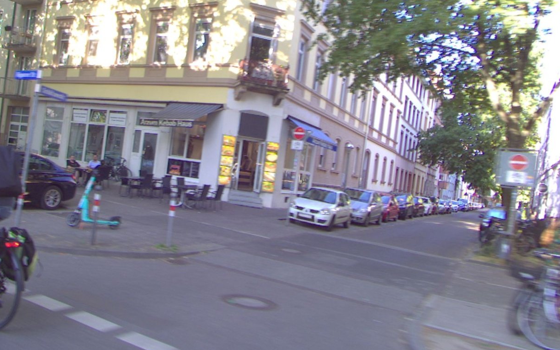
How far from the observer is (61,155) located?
23.8 metres

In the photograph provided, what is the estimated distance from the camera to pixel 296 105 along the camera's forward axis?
71.6ft

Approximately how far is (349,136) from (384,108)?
29.4 ft

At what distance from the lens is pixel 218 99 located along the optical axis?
19709 mm

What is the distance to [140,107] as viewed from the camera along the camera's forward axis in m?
21.6

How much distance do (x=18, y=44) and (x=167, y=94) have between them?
40.0 feet

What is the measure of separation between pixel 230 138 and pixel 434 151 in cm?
2953

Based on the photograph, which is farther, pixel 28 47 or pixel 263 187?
pixel 28 47

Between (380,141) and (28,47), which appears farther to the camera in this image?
(380,141)

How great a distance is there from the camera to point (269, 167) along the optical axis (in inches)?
796

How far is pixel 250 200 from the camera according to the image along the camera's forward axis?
19878 millimetres

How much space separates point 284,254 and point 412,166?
146 feet

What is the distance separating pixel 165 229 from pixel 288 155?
13.0 meters

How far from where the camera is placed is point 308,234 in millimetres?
14043

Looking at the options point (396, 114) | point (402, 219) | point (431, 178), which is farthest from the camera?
point (431, 178)

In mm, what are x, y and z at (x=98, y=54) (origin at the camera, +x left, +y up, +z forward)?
(9518, 6091, 22974)

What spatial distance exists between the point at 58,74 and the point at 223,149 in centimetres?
1190

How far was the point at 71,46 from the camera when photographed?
78.6ft

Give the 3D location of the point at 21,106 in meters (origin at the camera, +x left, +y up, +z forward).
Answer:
(15.42, 3.96, 25.59)

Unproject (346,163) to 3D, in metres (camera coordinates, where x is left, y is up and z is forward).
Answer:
(-4.28, 0.74, 30.69)

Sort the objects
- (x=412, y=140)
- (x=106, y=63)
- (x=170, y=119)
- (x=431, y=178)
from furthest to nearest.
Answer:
(x=431, y=178)
(x=412, y=140)
(x=106, y=63)
(x=170, y=119)

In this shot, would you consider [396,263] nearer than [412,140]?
Yes

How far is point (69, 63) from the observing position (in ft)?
78.6
